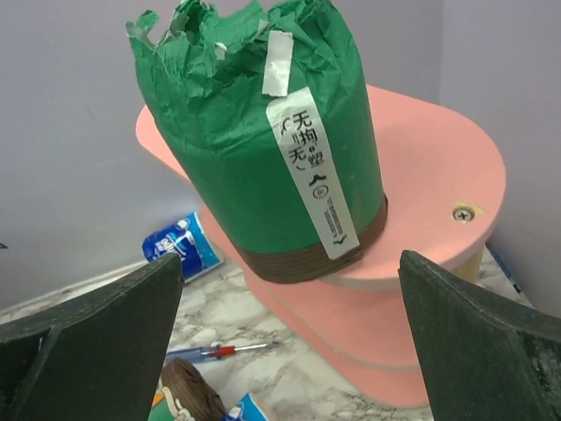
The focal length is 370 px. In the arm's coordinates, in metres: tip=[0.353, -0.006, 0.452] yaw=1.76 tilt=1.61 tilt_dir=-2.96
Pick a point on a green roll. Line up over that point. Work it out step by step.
Green roll: at (200, 77)
Spot straight below the gripper: (325, 336)
Gap right in the picture ≈ -0.020 m
Gap up in the picture ≈ 0.047 m
Picture right, in the arm's axes = (cos(yaw), sin(yaw)) = (cos(1.76), sin(1.76)) = (-0.188, 0.982)
Picture up, in the arm's axes = (-sin(yaw), cos(yaw)) = (-0.982, -0.188)
Move = gap right · picture right + gap up · picture up = -0.020 · (-0.188, 0.982) + 0.047 · (-0.982, -0.188) = (-0.042, -0.028) m
New position = tip + move = (0.353, -0.006) + (-0.042, -0.028) = (0.311, -0.034) m
Distance to move = √((-0.042)² + (-0.028)²) = 0.050 m
Already lined up (within 0.02 m)? 0.050 ≥ 0.02, so no
